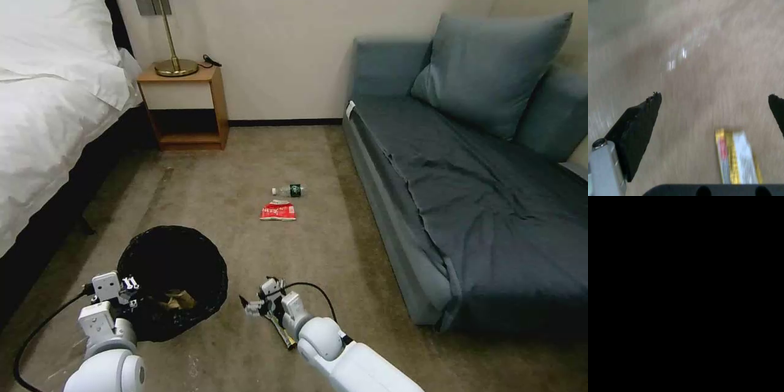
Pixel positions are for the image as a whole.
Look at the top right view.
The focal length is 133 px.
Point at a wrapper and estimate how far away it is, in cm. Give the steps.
Location: (737, 158)
Edges: (718, 159), (752, 153)
Span in pixels = sqrt((752 - 718)^2 + (159 - 153)^2) = 35 px
True span: about 6.1 cm
Distance = focal length * true span / span in pixels = 133 * 6.1 / 35 = 23.2 cm
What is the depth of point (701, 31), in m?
0.425
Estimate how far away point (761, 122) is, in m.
0.283
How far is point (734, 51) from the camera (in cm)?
38.7
